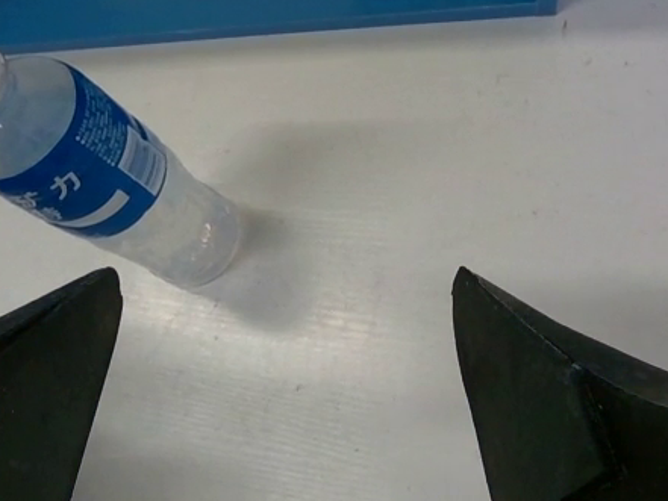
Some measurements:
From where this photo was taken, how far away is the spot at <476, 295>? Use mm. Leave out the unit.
130

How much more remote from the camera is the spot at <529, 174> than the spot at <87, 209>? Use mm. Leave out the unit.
86

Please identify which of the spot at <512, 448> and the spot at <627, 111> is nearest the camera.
spot at <512, 448>

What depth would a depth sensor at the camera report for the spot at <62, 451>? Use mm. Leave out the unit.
117

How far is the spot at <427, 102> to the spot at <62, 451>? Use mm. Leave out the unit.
307

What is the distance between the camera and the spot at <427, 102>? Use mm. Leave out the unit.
370

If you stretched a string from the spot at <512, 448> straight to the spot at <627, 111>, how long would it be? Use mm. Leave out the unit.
287

